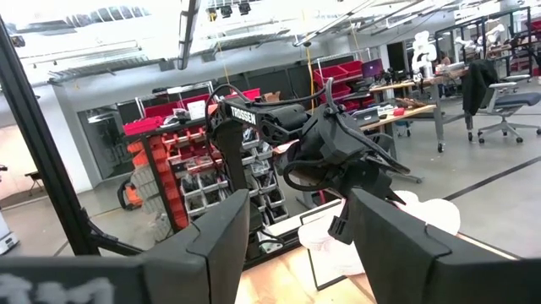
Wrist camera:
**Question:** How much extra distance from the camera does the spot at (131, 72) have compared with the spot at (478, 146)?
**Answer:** by 1.48 metres

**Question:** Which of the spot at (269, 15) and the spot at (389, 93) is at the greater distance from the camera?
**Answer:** That would be the spot at (269, 15).

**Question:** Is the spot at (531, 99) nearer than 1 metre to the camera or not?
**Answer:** No

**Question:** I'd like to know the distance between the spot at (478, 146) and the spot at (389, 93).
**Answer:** Straight line: 1.35 metres.

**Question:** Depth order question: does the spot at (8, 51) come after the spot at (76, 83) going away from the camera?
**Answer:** No

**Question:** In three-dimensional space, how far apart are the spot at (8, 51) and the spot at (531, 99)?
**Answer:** They're about 4.36 metres apart.

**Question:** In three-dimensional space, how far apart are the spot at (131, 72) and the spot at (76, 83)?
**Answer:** They're about 0.92 metres apart.

